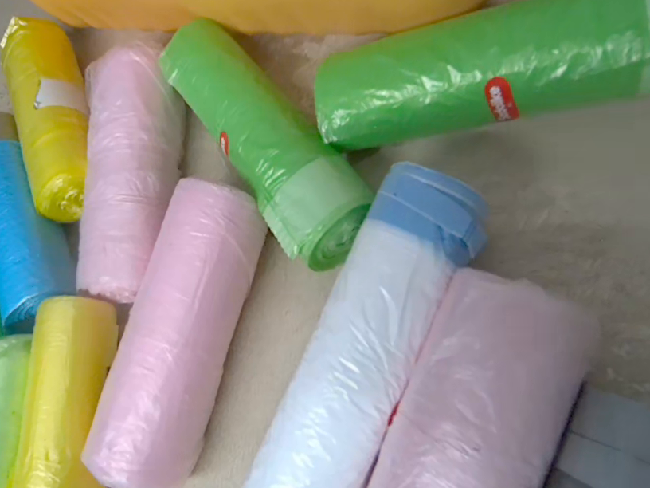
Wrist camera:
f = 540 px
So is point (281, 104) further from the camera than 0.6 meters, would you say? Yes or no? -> no
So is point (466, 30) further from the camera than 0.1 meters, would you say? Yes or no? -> yes
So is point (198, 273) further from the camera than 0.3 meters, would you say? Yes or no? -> no
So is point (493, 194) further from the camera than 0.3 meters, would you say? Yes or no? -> no
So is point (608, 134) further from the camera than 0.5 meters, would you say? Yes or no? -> no
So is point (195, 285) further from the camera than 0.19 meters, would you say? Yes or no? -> yes
